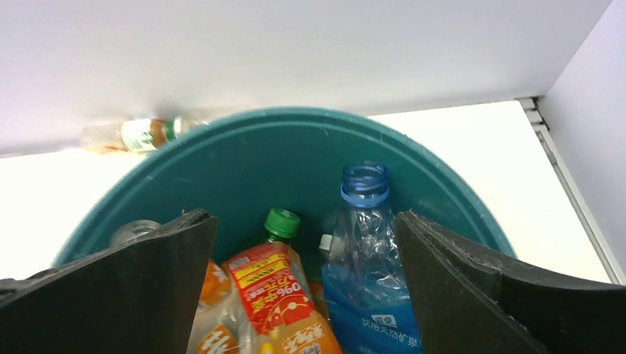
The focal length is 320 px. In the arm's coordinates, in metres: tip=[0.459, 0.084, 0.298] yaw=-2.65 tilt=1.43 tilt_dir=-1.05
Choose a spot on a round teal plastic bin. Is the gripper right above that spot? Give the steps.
Round teal plastic bin: at (259, 161)
Where the gripper would land: (327, 280)
Offset right in the picture ≈ -0.042 m
Offset up in the picture ≈ 0.070 m
Picture right, in the arm's axes = (cos(yaw), sin(yaw)) = (cos(-2.65), sin(-2.65)) = (-0.882, -0.472)
Picture up, in the arm's axes = (-sin(yaw), cos(yaw)) = (0.472, -0.882)
Move = offset right · picture right + offset up · picture up = -0.042 · (-0.882, -0.472) + 0.070 · (0.472, -0.882) = (0.070, -0.042) m
Target = tip + move = (0.459, 0.084) + (0.070, -0.042) = (0.529, 0.042) m
Distance to move = √(0.070² + (-0.042)²) = 0.082 m
Lined up (within 0.02 m)? 0.082 ≥ 0.02, so no
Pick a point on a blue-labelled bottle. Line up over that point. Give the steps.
Blue-labelled bottle: at (366, 291)
Where the gripper would land: (327, 280)
Offset right in the picture ≈ 0.029 m
Offset up in the picture ≈ -0.014 m
Picture right, in the arm's axes = (cos(yaw), sin(yaw)) = (cos(-2.65), sin(-2.65)) = (-0.882, -0.472)
Picture up, in the arm's axes = (-sin(yaw), cos(yaw)) = (0.472, -0.882)
Move = offset right · picture right + offset up · picture up = 0.029 · (-0.882, -0.472) + (-0.014) · (0.472, -0.882) = (-0.032, -0.001) m
Target = tip + move = (0.459, 0.084) + (-0.032, -0.001) = (0.427, 0.083) m
Distance to move = √((-0.032)² + (-0.001)²) = 0.032 m
Lined up already (within 0.02 m)? 0.032 ≥ 0.02, so no
